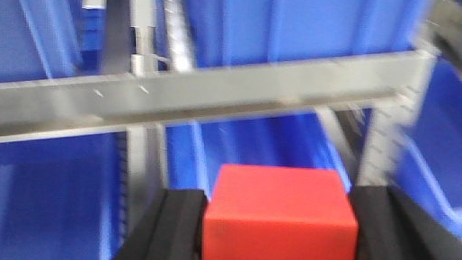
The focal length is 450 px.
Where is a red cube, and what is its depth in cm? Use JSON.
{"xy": [279, 226], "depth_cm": 9.1}
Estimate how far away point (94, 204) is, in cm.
100.8
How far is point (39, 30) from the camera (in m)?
0.565
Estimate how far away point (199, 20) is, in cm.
69.7
